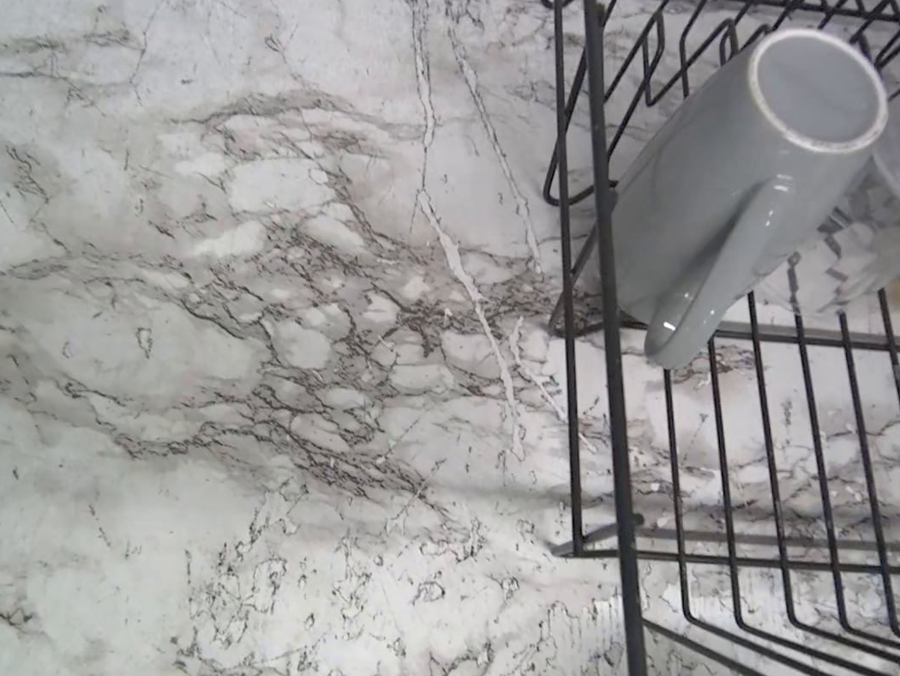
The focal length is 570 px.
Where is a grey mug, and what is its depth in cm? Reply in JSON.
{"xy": [740, 176], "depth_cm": 21.2}
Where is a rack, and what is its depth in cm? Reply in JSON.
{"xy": [831, 484], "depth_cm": 30.2}
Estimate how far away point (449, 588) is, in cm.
27.3
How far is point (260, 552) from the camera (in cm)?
27.0
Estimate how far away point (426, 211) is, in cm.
32.9
